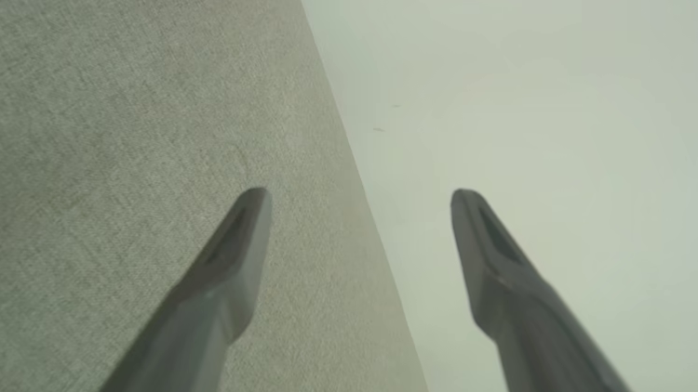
Which one is deeper in the image, pixel column 93, row 291 or pixel column 602, row 128?
1: pixel column 93, row 291
2: pixel column 602, row 128
2
is pixel column 578, row 137 nearer to camera compared to pixel column 654, row 308
1: No
2: Yes
2
Pixel column 647, row 176 is less than 0.3 meters from camera, true?
1: Yes
2: No
2
How far back from the lens is pixel column 564, row 143?
1: 0.68 meters
2: 5.53 meters
3: 2.75 meters
4: 1.36 meters
1
Quick one: depth of pixel column 517, row 366?
1: 0.15 meters
2: 0.08 meters
3: 0.28 meters
2
